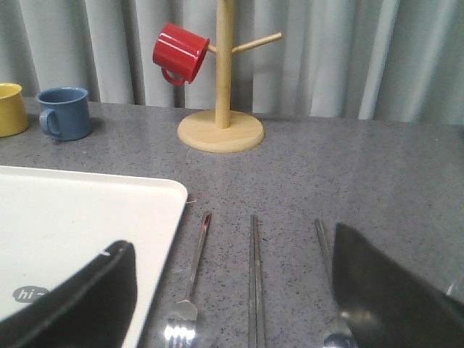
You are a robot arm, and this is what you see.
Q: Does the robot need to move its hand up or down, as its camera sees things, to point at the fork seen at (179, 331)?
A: Down.
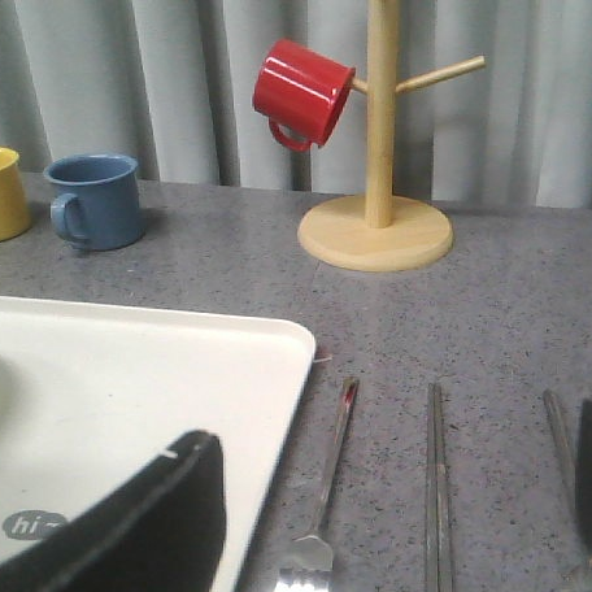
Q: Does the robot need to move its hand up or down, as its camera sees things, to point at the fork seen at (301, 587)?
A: Down.
